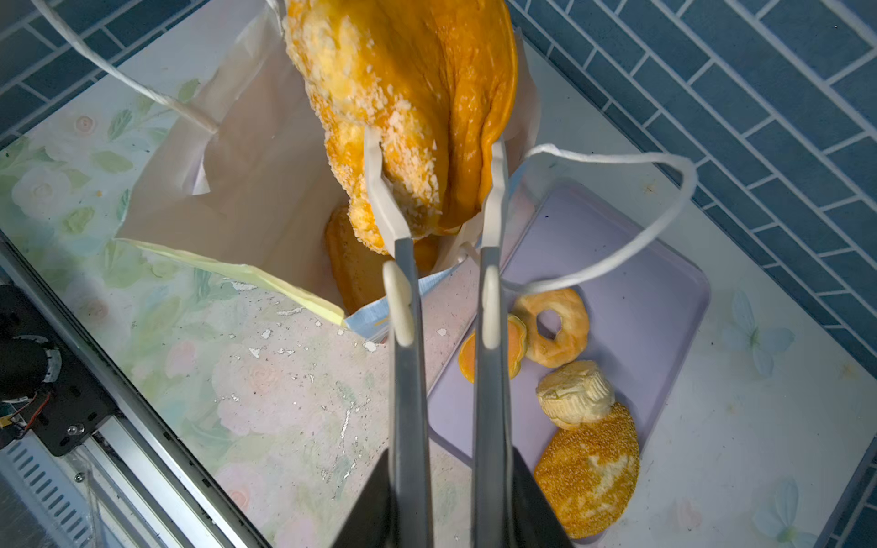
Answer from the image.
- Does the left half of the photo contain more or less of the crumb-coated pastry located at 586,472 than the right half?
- less
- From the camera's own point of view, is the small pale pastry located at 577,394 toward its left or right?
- right
